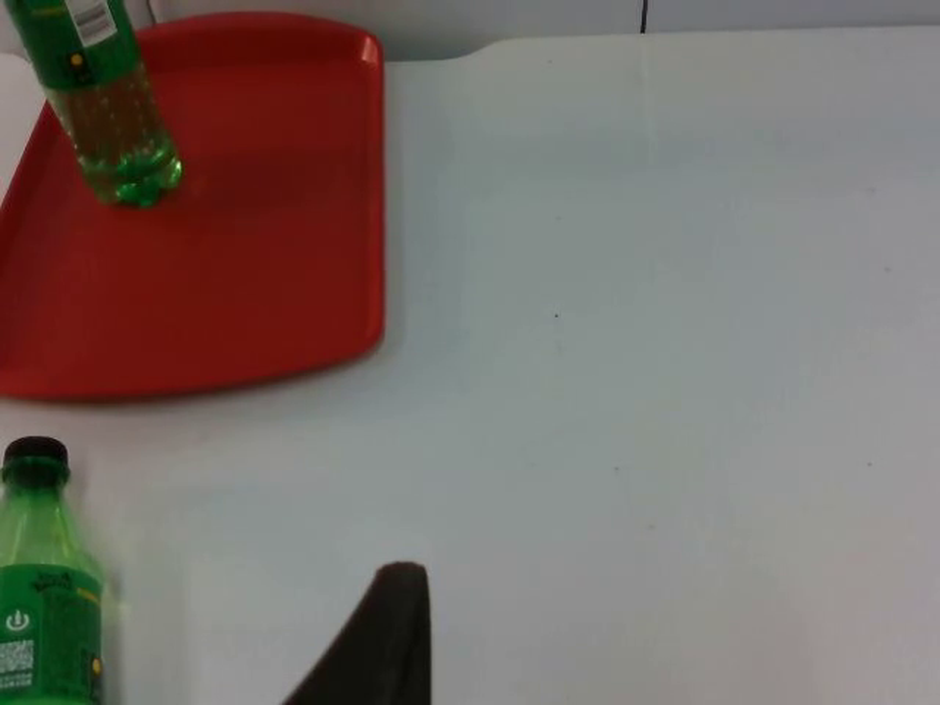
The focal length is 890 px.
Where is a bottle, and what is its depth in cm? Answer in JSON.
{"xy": [80, 43], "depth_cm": 51.6}
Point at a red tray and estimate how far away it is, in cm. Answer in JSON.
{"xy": [246, 279], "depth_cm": 56.2}
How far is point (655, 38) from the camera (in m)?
0.714
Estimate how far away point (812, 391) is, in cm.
48.3
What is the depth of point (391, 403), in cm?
49.5
